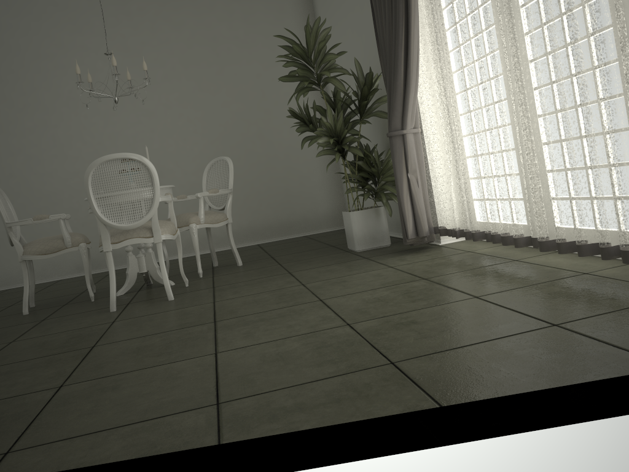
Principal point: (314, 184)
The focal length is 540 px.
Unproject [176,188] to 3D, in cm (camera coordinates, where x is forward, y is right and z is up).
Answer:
(692, -176, -5)

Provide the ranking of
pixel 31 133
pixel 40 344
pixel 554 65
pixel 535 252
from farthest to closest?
pixel 31 133
pixel 535 252
pixel 40 344
pixel 554 65

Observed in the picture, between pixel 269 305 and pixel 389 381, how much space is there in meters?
1.51

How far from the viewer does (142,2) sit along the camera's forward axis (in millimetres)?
6918

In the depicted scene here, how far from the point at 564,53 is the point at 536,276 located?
1.09 meters

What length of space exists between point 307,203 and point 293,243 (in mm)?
906

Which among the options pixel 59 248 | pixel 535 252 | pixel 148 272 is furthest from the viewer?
pixel 148 272

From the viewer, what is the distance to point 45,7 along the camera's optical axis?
6697 millimetres

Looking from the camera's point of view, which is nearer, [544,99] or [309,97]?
[544,99]

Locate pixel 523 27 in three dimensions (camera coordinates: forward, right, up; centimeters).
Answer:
(281, 108, 82)

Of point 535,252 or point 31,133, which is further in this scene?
point 31,133

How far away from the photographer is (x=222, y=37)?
23.3ft

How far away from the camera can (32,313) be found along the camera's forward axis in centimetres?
422

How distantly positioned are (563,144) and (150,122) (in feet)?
17.9

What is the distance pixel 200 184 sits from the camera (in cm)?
698

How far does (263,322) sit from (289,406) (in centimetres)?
111

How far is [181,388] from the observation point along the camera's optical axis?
191 centimetres

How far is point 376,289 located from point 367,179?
2.19 metres

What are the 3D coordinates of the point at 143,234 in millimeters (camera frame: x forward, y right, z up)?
(3808, -1201, -349)

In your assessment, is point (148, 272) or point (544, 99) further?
point (148, 272)

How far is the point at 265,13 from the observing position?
7.21 metres

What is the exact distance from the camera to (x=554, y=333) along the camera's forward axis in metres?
1.85

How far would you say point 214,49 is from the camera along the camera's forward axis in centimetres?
707
